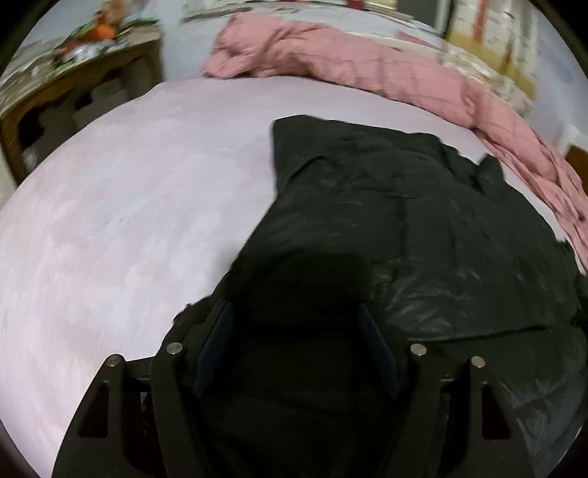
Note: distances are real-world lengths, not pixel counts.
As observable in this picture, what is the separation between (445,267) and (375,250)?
0.06m

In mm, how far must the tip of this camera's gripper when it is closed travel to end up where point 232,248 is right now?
56

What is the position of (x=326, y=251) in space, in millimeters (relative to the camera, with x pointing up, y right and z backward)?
(-3, 18, -123)

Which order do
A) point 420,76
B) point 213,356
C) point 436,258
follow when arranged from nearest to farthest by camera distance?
point 213,356 → point 436,258 → point 420,76

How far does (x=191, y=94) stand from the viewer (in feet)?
1.32

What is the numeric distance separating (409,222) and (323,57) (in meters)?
0.64

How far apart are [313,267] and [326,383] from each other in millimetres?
59

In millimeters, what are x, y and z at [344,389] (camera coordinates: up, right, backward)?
(-65, 23, -85)

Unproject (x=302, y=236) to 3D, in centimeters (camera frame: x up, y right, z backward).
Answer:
(0.5, 0.5, -12.8)

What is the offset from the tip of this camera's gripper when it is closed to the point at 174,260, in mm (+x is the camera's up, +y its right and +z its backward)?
(25, -80, -8)

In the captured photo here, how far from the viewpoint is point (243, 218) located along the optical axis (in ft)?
0.55

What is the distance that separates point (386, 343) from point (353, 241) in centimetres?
6.7

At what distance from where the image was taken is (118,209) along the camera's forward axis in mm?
162

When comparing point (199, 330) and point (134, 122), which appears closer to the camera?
point (199, 330)

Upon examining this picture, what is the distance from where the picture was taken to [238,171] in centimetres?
20.7

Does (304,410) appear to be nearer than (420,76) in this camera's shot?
Yes

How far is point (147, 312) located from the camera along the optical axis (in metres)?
0.11

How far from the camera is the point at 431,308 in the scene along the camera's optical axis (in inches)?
4.26

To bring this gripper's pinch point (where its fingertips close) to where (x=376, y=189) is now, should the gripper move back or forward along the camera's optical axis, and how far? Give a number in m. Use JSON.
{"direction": "forward", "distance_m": 0.031}

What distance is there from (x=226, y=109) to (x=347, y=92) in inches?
14.09

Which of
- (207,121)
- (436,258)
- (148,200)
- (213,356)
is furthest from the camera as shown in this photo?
(207,121)

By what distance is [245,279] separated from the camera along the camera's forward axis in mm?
114

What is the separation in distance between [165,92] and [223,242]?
1.947ft

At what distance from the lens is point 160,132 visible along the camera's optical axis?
0.864 ft

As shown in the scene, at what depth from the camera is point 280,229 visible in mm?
132

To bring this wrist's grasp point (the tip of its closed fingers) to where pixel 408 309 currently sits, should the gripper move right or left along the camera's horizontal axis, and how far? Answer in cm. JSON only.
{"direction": "right", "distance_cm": 6.4}

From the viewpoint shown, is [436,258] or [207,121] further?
[207,121]
